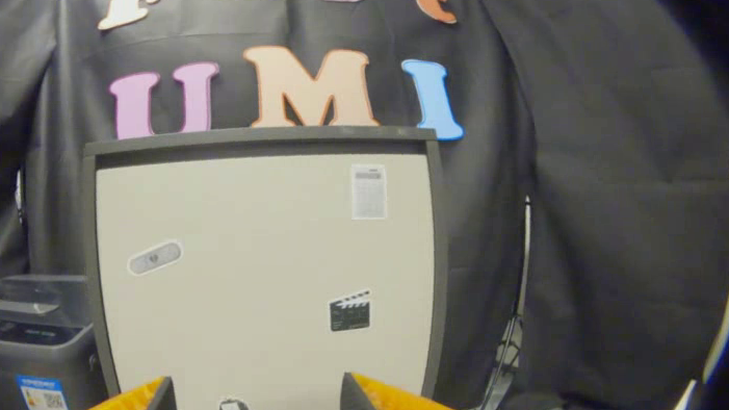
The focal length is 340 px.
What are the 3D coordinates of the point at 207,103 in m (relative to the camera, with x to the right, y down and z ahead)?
(-0.361, -0.295, 0.735)

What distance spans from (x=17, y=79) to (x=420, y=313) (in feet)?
3.548

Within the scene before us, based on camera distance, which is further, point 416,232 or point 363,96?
point 363,96

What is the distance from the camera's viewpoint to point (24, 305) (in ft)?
0.951

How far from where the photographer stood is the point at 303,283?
0.317 metres

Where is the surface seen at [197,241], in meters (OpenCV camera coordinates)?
(-0.153, 0.038, 0.284)

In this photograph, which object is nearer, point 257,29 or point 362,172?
point 362,172

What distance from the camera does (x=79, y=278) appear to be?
48.7cm

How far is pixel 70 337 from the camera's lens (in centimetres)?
25.6

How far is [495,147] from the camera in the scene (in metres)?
0.970

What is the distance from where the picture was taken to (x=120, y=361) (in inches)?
9.86

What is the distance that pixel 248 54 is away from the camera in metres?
0.752

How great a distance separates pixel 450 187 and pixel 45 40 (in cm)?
128.3

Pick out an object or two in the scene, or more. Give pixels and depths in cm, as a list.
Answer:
- washing machine [2,351]: 18.3 cm
- tall beige panel [267,309]: 30.5 cm

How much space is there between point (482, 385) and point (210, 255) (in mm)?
1070

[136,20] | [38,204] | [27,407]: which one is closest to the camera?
[27,407]

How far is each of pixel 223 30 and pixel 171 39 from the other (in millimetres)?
146

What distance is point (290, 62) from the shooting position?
78.4 centimetres
